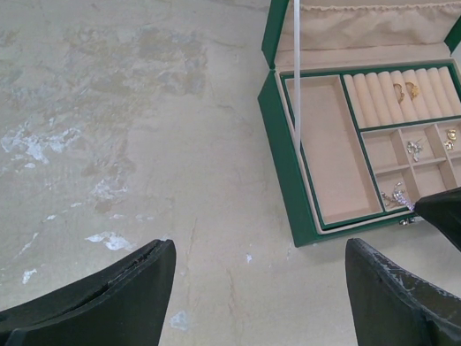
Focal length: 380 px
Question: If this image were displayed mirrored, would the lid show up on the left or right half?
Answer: left

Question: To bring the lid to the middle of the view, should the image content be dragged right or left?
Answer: left

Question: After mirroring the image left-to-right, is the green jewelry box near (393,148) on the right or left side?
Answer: left

